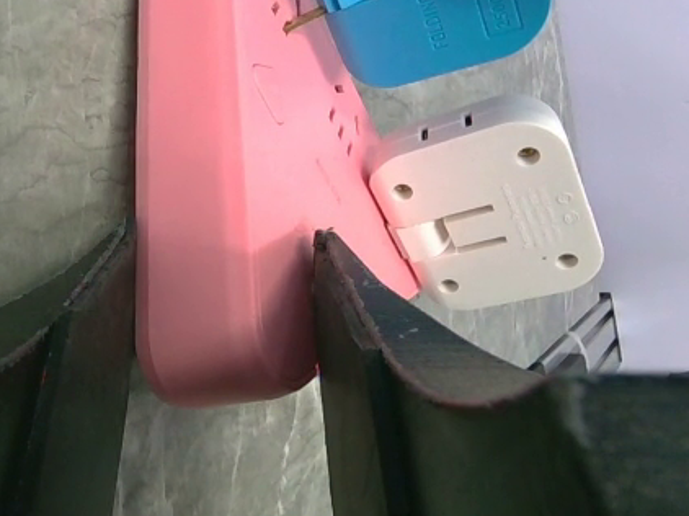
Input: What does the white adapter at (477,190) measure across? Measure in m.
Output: 0.058
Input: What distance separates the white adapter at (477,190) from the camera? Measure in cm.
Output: 19.0
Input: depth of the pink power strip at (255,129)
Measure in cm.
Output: 14.2
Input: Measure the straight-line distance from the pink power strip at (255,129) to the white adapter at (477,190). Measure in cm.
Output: 8.3
